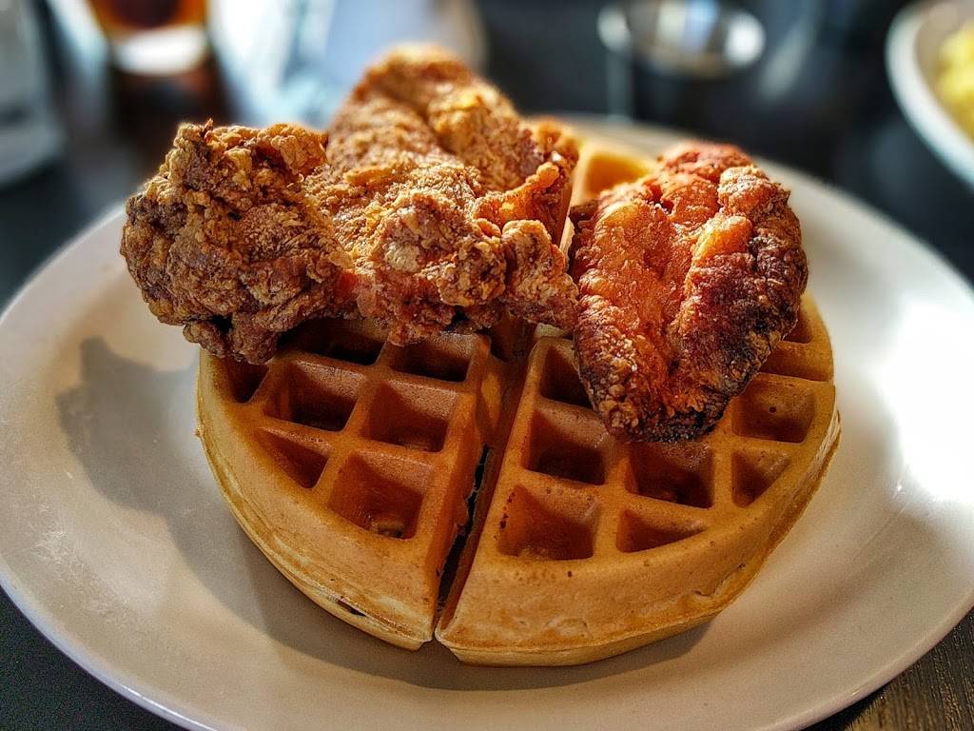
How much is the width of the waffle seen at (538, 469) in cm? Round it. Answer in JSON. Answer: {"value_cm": 17}
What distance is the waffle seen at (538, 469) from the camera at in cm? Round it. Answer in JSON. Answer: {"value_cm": 39}
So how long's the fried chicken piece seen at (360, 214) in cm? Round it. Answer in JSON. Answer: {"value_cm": 12}
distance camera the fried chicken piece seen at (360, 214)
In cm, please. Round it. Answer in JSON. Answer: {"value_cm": 39}
